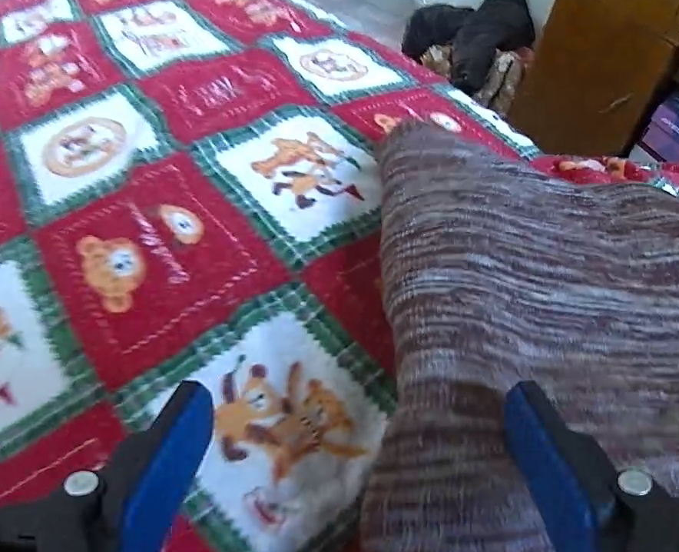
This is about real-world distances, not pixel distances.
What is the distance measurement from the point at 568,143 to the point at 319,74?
104.0 centimetres

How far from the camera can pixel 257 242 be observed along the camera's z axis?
0.21 metres

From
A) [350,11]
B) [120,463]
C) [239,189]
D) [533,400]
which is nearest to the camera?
[120,463]

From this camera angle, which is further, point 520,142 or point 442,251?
point 520,142

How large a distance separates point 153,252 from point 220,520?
0.12 m

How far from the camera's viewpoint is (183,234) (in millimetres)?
207

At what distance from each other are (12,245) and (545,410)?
23.1 centimetres

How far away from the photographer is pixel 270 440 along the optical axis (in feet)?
0.54

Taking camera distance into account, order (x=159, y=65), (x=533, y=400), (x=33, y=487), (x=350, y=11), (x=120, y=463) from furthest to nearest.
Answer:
(x=350, y=11), (x=159, y=65), (x=33, y=487), (x=533, y=400), (x=120, y=463)

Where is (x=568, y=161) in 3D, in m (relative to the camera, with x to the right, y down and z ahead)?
(0.167, -0.084, 0.309)

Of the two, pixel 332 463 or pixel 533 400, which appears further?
pixel 332 463

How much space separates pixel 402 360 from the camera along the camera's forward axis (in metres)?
0.14

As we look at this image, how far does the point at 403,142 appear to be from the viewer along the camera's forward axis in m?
0.21

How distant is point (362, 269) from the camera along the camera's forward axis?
21.0cm

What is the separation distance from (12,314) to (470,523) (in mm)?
193

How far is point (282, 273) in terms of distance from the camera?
20.3cm

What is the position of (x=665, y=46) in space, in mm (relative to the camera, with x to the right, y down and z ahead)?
(735, -517, 783)

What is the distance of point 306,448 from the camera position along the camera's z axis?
0.538 feet

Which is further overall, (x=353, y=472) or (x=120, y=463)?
(x=353, y=472)

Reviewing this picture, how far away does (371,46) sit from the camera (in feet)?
1.19

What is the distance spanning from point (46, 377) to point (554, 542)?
17.9cm

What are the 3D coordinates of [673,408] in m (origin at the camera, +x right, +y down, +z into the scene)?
(0.122, 0.050, 0.136)

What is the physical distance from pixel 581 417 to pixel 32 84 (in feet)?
1.25
